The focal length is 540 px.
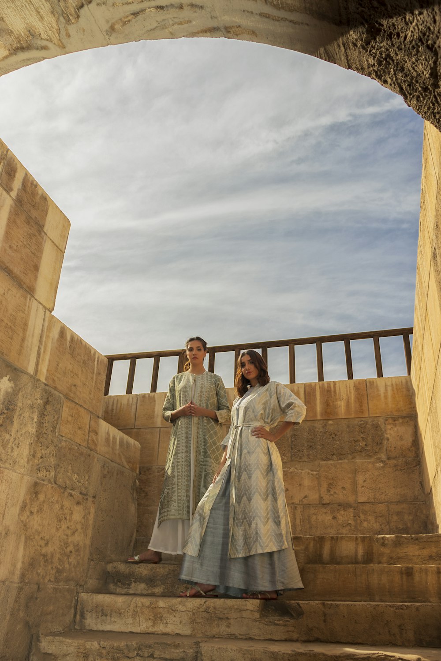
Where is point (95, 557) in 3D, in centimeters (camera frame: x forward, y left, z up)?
(361, 84, -153)

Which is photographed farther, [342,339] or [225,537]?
[342,339]

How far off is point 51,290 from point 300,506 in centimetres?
297

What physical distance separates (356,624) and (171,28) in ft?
8.89

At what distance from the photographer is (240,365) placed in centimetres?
369

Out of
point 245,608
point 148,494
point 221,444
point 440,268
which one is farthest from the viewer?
point 148,494

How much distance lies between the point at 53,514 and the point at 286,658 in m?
1.53

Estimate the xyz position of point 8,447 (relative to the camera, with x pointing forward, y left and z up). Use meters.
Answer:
(2.75, 1.09, -0.60)

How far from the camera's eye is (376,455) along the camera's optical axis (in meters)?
4.78

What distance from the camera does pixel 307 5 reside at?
1444mm

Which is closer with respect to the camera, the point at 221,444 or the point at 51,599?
the point at 51,599

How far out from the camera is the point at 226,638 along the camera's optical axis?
2.68 metres

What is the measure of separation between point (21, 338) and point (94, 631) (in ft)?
5.67

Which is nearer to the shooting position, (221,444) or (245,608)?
(245,608)

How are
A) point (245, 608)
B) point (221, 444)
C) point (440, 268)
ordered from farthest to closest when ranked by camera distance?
1. point (221, 444)
2. point (245, 608)
3. point (440, 268)

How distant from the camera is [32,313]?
3.07m

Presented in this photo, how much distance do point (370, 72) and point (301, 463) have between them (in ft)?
13.2

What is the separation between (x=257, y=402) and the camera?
349 cm

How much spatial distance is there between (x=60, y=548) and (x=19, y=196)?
2056 millimetres

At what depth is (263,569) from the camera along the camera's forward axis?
300 cm

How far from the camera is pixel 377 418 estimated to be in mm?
4891

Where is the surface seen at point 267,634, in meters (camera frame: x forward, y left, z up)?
(2.69, -0.24, -1.52)

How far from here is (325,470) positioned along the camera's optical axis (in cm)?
487
